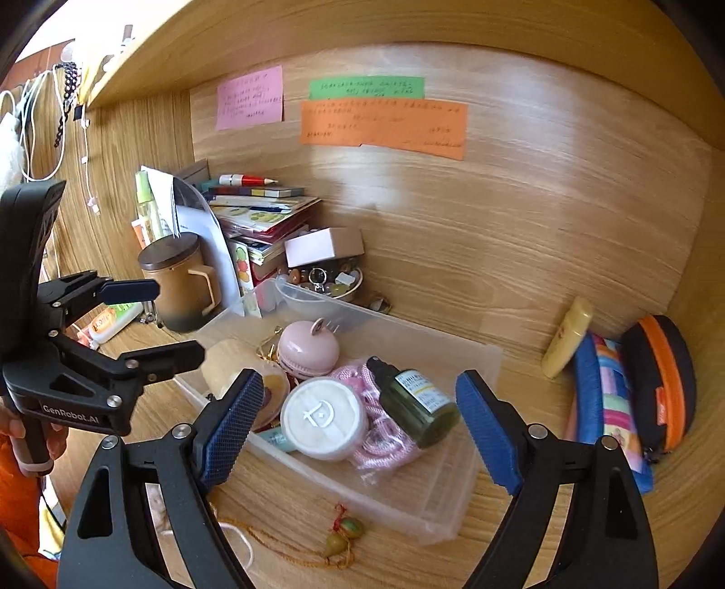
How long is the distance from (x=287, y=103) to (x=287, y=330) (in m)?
0.29

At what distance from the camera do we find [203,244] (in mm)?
324

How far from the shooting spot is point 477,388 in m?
0.09

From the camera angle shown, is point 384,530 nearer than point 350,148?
Yes

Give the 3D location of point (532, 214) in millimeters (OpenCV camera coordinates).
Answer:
(184, -92, 247)

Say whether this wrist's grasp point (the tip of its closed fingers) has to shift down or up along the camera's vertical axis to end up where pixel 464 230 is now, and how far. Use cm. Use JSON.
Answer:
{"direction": "up", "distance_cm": 11.7}

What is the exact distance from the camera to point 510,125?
8.17 inches

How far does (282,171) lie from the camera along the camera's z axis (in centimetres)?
35.7

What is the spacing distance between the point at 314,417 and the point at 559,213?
1.005 ft

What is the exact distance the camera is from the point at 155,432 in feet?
0.65

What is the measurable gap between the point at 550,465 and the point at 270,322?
32.6cm

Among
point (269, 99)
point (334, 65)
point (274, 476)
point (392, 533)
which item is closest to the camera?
point (392, 533)

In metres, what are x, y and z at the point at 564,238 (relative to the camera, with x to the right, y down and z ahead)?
(0.224, -0.069, 0.240)

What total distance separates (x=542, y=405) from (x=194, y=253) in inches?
17.76

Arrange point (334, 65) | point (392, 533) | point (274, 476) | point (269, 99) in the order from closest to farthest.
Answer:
point (392, 533) < point (274, 476) < point (334, 65) < point (269, 99)

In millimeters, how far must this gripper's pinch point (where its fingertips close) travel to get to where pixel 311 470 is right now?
71

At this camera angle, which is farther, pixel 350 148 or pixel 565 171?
pixel 350 148

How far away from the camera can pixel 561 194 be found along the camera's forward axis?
0.22 metres

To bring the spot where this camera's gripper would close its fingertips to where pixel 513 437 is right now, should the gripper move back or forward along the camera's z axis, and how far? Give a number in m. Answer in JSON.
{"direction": "back", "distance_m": 0.064}

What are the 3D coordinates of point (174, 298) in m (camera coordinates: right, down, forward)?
(-0.232, -0.004, 0.295)

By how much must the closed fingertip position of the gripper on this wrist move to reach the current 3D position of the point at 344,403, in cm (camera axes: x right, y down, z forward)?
(-1.2, 3.9, 7.0)

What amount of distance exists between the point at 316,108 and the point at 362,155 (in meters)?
0.09

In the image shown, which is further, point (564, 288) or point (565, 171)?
point (564, 288)

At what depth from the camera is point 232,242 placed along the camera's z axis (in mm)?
310

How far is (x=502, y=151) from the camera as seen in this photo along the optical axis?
0.744 ft

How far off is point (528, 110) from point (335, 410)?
0.33 metres

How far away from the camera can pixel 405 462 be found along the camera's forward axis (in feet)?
0.63
